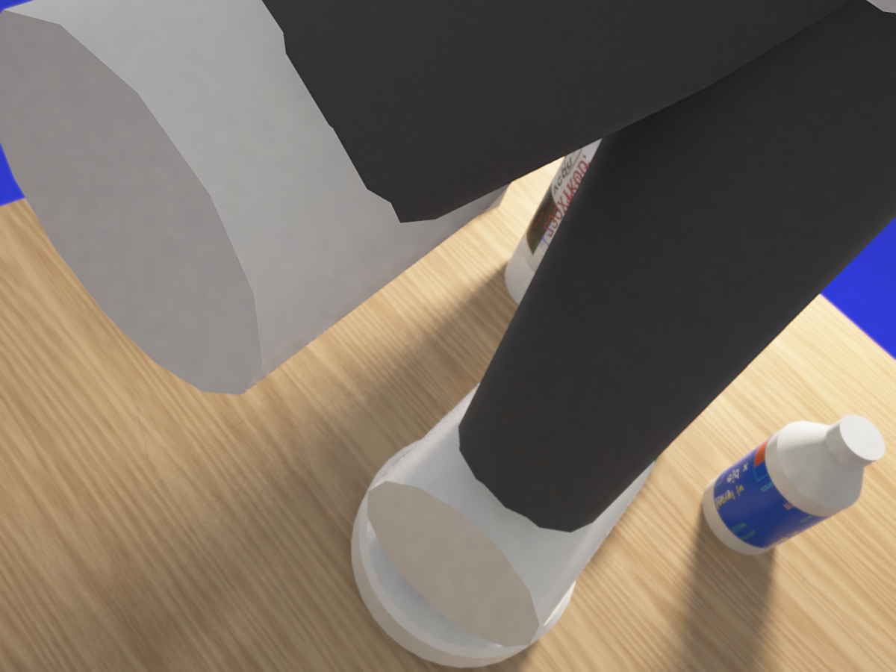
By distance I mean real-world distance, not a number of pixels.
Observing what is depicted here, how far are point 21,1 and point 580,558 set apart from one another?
6.151 ft

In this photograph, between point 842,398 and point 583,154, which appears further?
point 842,398

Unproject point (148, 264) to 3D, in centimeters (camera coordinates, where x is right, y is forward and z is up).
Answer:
(-7.5, 19.0, 1.8)

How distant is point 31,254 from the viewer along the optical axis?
0.514m

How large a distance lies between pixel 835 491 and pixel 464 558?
0.838 feet

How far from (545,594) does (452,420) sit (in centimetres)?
9.3

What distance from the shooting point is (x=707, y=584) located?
0.515 meters

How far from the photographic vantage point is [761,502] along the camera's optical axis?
49.4cm

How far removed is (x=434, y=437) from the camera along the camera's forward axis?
1.216 feet

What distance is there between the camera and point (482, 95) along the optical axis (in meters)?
0.161

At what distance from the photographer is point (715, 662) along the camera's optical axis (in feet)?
1.593

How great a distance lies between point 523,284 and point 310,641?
30.2cm

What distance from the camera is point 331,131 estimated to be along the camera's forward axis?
0.172 meters

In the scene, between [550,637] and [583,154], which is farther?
[583,154]

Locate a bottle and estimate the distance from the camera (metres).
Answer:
(791, 483), 0.469 metres

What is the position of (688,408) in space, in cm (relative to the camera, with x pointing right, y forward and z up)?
(8.2, 25.7, -2.4)

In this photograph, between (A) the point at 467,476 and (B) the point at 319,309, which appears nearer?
(B) the point at 319,309

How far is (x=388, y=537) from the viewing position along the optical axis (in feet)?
1.276
